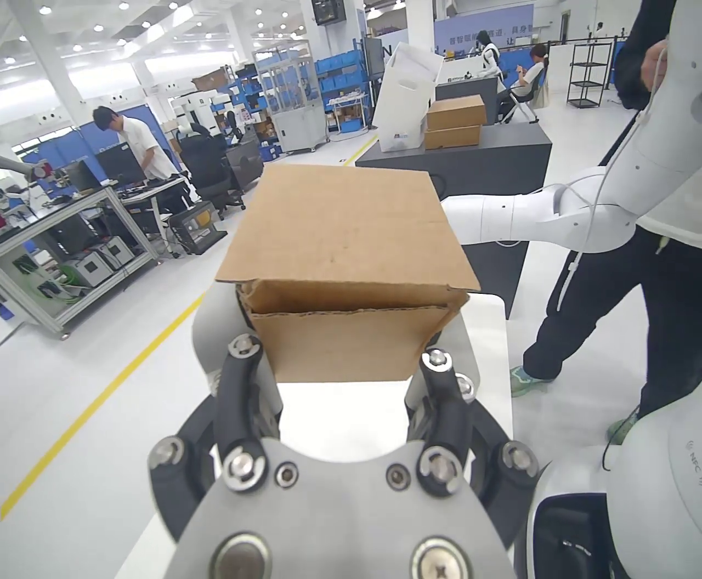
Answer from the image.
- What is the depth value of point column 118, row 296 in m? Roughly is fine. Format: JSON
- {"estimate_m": 2.6}
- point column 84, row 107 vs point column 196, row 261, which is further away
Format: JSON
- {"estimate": "point column 84, row 107"}
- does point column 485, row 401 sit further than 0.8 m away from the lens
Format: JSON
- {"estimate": false}
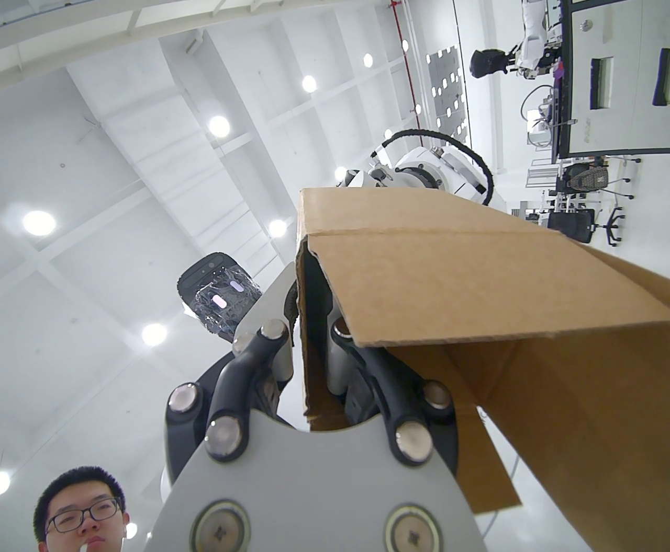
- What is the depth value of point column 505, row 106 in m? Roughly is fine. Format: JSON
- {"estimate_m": 4.7}
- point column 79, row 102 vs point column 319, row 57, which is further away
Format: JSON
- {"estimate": "point column 319, row 57"}
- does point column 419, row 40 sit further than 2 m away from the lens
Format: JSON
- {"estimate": true}
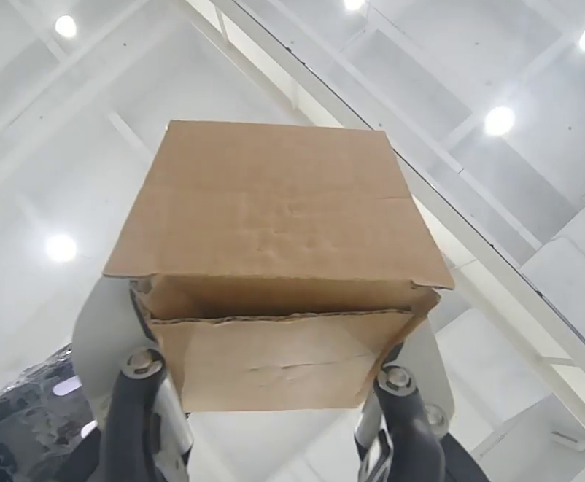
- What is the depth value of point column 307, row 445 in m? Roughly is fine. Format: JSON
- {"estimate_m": 2.8}
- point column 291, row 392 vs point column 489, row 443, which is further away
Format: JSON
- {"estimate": "point column 489, row 443"}
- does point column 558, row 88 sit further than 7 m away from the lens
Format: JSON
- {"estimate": false}
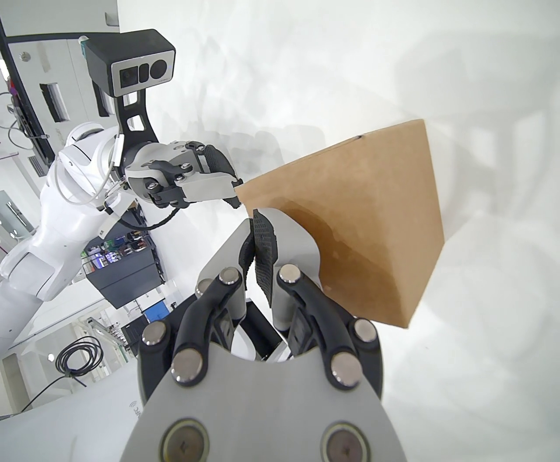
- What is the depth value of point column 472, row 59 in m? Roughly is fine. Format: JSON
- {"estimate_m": 0.1}
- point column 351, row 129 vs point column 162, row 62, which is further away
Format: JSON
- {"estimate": "point column 162, row 62"}
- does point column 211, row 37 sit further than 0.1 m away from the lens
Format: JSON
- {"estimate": true}
